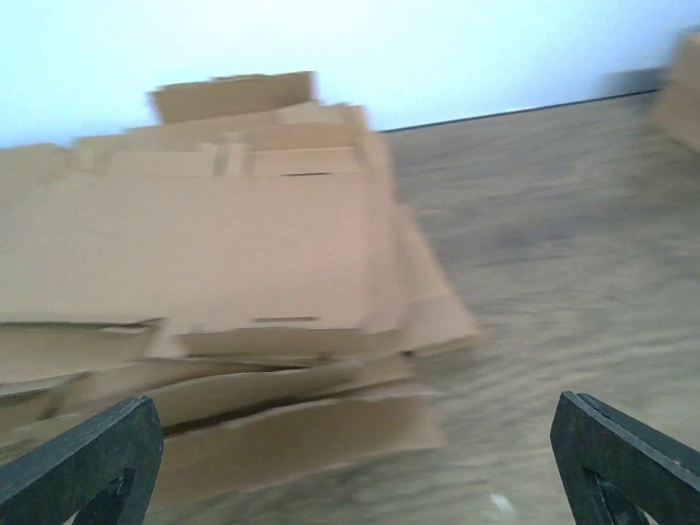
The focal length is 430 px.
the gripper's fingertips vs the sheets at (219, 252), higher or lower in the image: Lower.
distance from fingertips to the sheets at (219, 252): 31.6 centimeters.
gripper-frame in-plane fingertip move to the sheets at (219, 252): 12.2 centimeters to the left and 7.8 centimeters down.
